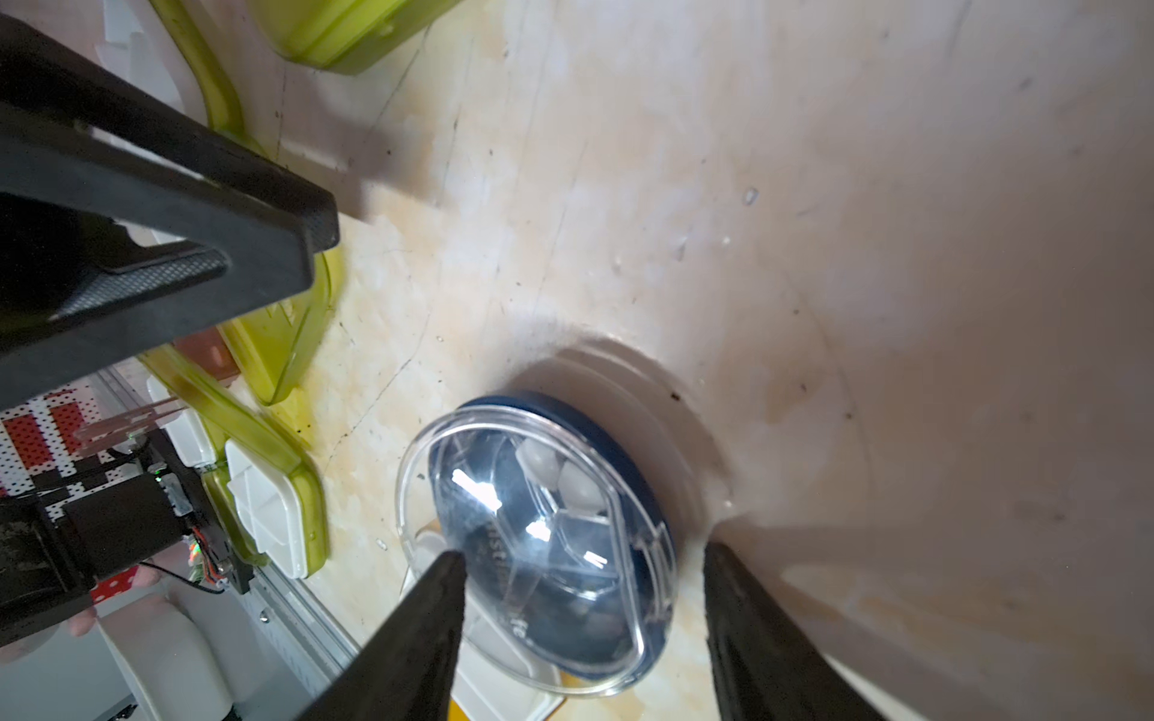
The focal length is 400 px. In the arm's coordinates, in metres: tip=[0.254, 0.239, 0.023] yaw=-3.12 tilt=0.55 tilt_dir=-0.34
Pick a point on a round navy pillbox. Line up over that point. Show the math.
Round navy pillbox: at (536, 500)
Going straight down, the gripper lands at: (600, 559)
Offset right in the image: about -0.019 m
Offset up in the image: about 0.010 m
Image right, in the arm's axes = (cos(yaw), sin(yaw)) = (cos(-3.12), sin(-3.12)) = (-1.000, -0.022)
Image up, in the arm's axes = (-sin(yaw), cos(yaw)) = (0.022, -1.000)
Move = offset right * image right + offset up * image up = -0.019 * (-1.000, -0.022) + 0.010 * (0.022, -1.000) = (0.019, -0.010) m
Target = tip + move = (0.254, 0.239) + (0.019, -0.010) = (0.273, 0.229) m
Distance to move = sqrt(0.019^2 + (-0.010)^2) = 0.021 m
Lined up to begin with (within 0.02 m)? 0.021 >= 0.02, so no
